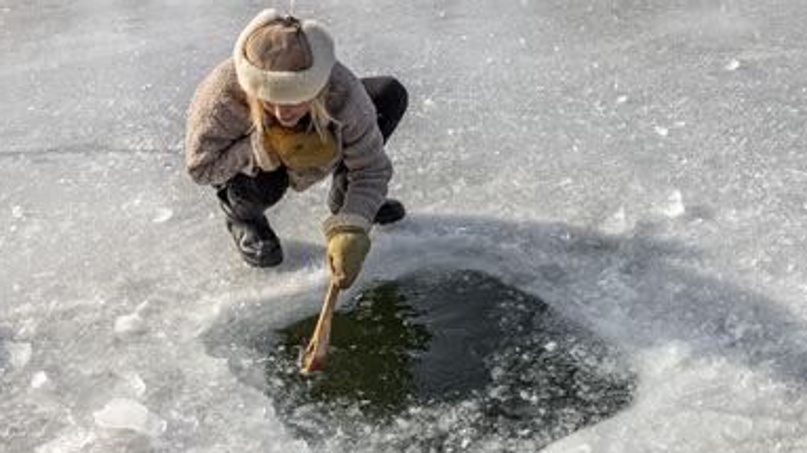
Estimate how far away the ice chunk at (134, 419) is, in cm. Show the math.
Endpoints: (92, 412), (167, 424)
True span: about 15.5 cm
Span in the image = sqrt((167 - 92)^2 + (424 - 412)^2) = 76 px
Focal length: about 1020 px
Depth = focal length * true span / span in the image = 1020 * 15.5 / 76 = 208.0 cm
